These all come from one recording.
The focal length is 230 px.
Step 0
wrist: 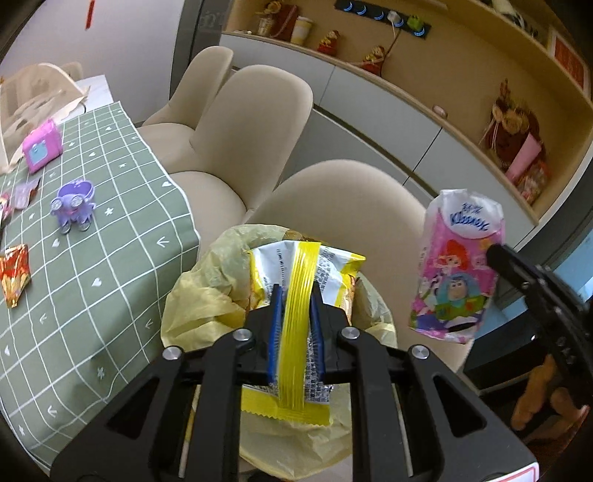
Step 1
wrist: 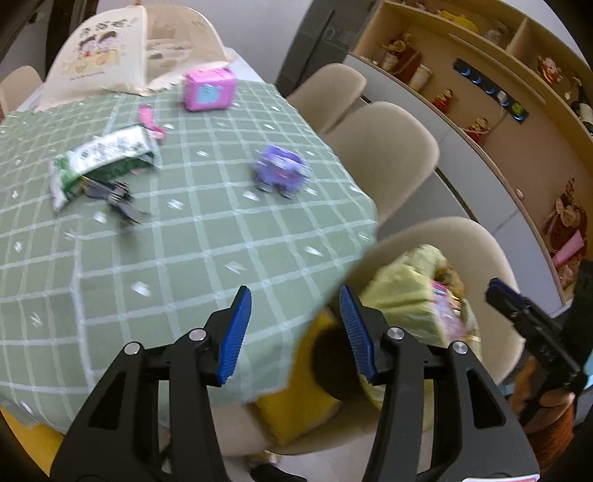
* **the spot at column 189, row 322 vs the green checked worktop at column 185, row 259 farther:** the green checked worktop at column 185, row 259
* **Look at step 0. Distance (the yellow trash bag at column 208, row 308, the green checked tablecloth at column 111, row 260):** 6 in
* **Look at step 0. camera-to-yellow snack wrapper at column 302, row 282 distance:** 5 in
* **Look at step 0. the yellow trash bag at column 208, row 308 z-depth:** 6 in
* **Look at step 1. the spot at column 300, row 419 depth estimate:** 14 in
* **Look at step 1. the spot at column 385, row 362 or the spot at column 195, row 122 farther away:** the spot at column 195, row 122
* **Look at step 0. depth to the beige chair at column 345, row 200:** 12 in
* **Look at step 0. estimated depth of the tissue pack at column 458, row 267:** 5 in
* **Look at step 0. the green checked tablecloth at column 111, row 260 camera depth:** 8 in
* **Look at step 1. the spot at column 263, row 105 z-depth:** 19 in
